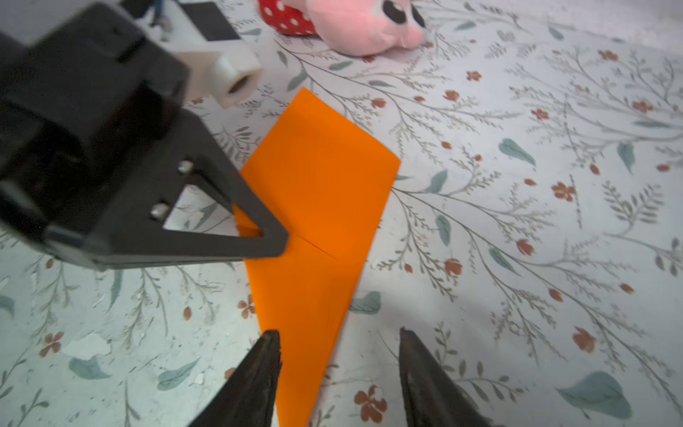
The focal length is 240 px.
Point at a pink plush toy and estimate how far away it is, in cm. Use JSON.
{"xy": [361, 27], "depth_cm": 23.0}
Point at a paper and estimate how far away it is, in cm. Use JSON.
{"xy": [318, 171], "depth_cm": 18.1}
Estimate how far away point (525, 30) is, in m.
0.289
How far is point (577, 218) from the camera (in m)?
0.175
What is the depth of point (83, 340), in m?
0.159
